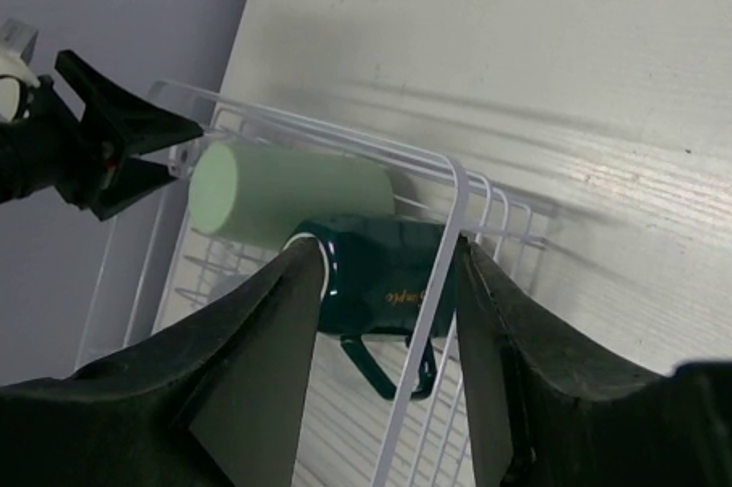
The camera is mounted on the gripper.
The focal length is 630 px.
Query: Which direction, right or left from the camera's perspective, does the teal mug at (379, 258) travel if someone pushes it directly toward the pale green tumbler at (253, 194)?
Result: left
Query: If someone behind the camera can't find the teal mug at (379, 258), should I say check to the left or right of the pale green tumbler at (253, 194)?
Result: right
